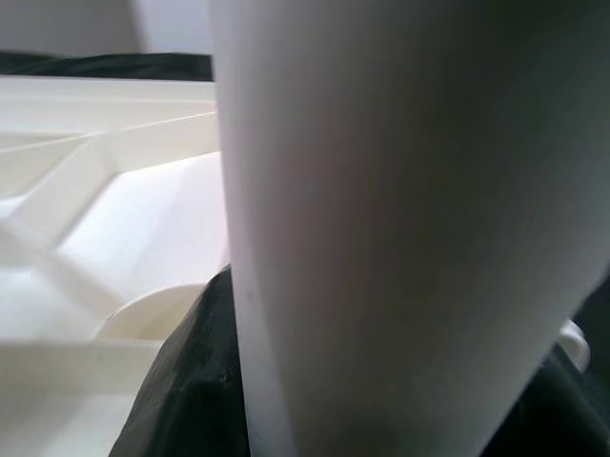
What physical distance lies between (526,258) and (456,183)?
0.049 ft

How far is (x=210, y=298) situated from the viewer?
0.068 m

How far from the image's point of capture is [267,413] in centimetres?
6.1

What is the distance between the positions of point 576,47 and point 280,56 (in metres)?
0.032

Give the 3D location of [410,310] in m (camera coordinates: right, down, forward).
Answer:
(0.015, 0.012, 0.054)

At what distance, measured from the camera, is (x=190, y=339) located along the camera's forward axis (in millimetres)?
61

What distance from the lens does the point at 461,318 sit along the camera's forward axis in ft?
0.176

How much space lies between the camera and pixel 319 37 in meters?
0.044

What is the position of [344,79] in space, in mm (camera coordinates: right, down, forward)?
(5, -16, 44)

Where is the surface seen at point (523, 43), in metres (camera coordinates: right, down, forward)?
(0.022, -0.018, 0.039)

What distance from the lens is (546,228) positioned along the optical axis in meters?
0.048

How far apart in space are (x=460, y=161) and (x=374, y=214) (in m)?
0.012

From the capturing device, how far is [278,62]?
0.049 m

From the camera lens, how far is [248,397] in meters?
0.062

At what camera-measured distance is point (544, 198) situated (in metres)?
0.046
